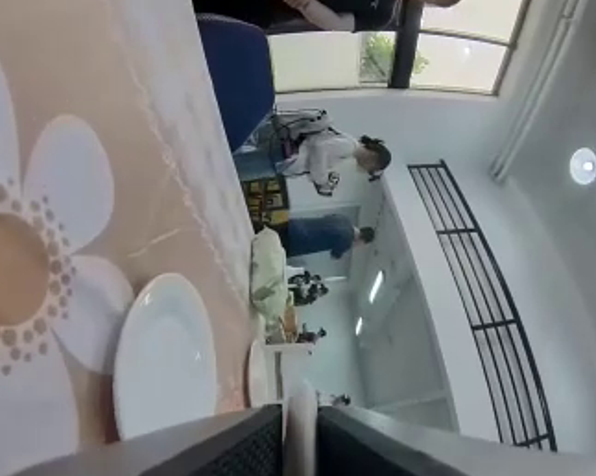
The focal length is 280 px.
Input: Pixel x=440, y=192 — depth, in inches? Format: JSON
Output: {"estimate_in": 176.3}
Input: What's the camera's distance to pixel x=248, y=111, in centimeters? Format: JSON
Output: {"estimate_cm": 81.7}
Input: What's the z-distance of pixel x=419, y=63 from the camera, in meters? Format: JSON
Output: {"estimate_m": 3.631}
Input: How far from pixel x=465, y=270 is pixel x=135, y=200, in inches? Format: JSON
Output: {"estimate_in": 166.7}
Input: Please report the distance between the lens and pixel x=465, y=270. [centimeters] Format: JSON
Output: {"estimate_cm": 357.0}
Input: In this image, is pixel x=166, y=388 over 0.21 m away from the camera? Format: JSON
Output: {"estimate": false}
